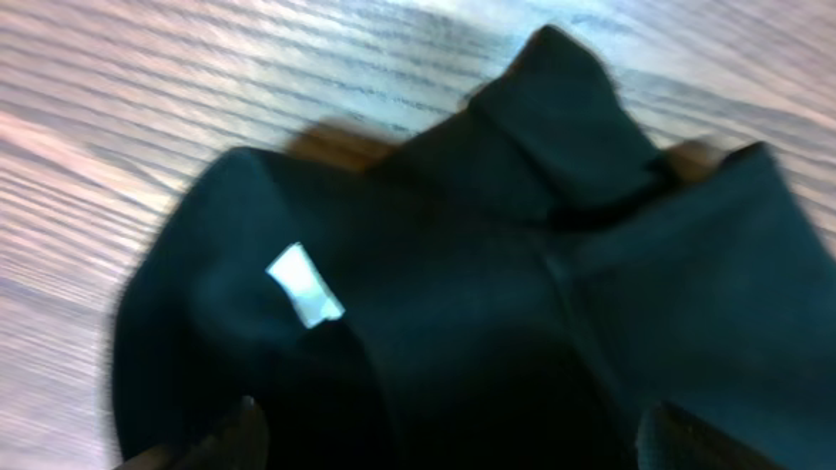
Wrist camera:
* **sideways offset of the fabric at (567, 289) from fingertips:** Right: 3 centimeters.
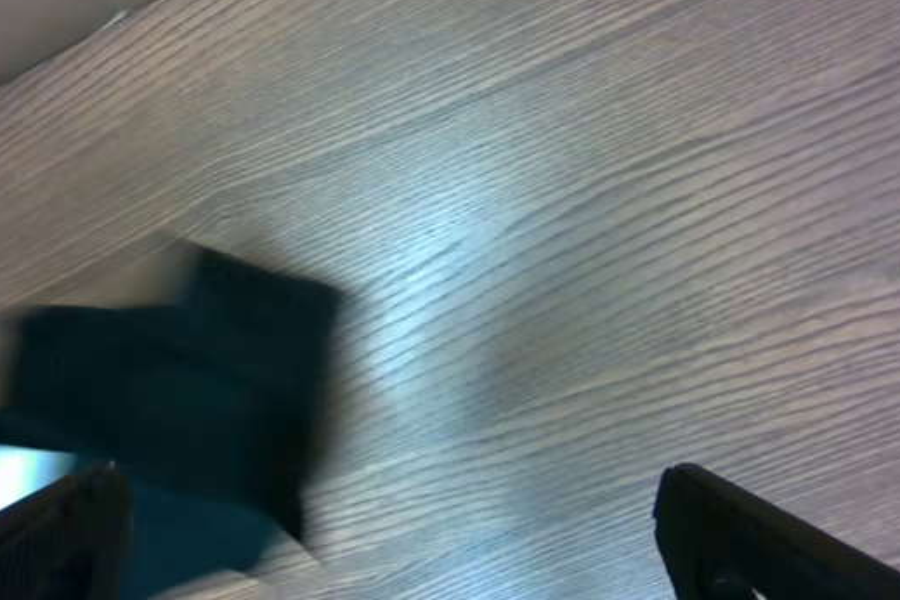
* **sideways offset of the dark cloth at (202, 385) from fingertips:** Left: 14 centimeters.
